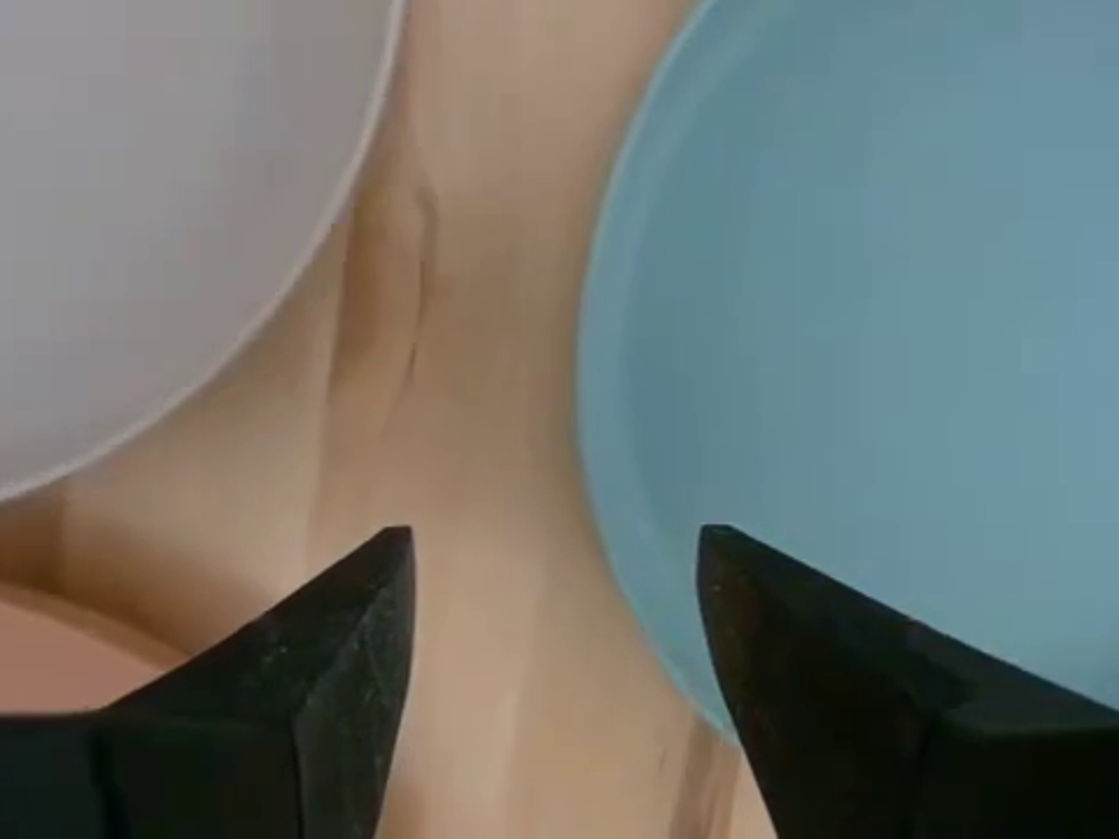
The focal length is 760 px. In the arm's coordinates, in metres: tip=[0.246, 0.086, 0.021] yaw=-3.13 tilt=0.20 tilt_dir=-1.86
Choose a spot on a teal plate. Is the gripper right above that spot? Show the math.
Teal plate: pixel (910, 362)
Going straight down, the gripper lands at: (540, 497)
Error right in the picture ~ 0.069 m
Error up in the picture ~ 0.024 m
Picture right, in the arm's axes = (cos(yaw), sin(yaw)) = (cos(-3.13), sin(-3.13)) = (-1.000, -0.012)
Picture up, in the arm's axes = (-sin(yaw), cos(yaw)) = (0.012, -1.000)
Move = error right * picture right + error up * picture up = 0.069 * (-1.000, -0.012) + 0.024 * (0.012, -1.000) = (-0.069, -0.025) m
Goal = tip + move = (0.246, 0.086) + (-0.069, -0.025) = (0.177, 0.061) m
Length of the move = sqrt((-0.069)**2 + (-0.025)**2) = 0.073 m
Lined up (within 0.02 m)? 0.073 >= 0.02, so no
